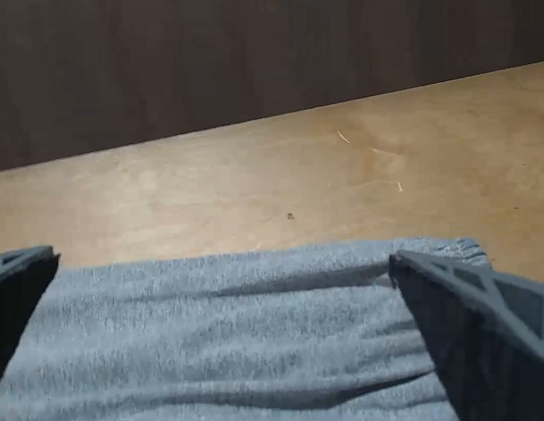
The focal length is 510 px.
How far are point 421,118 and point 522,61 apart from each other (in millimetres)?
764

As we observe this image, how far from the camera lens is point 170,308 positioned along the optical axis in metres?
0.247

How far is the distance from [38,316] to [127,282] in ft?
0.156

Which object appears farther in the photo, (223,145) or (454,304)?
(223,145)

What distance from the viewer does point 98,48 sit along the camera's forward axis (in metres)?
0.934

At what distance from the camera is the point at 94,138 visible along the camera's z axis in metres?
1.025

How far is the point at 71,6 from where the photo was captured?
2.913ft

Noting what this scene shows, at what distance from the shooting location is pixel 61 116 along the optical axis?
993 mm

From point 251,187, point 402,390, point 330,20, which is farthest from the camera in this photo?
point 330,20

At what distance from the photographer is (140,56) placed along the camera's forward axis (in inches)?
37.34

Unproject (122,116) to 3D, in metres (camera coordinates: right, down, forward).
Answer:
(-0.305, -0.185, 1.006)

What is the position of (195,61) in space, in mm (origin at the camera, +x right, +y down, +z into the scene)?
(-148, -288, 965)

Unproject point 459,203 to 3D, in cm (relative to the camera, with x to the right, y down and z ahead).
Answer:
(11.0, -0.2, 30.3)

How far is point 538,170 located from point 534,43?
2.792 feet

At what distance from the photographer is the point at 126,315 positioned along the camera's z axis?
0.809 ft

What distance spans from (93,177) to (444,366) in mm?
376

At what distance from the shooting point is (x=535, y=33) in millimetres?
1001

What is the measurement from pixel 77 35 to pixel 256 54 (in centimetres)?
35.5

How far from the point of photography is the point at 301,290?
23.6cm

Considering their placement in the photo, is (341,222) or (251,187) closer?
(341,222)

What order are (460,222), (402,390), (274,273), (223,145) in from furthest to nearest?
(223,145), (460,222), (274,273), (402,390)

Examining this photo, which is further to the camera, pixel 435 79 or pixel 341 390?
pixel 435 79

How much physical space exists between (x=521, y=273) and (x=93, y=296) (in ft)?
0.682
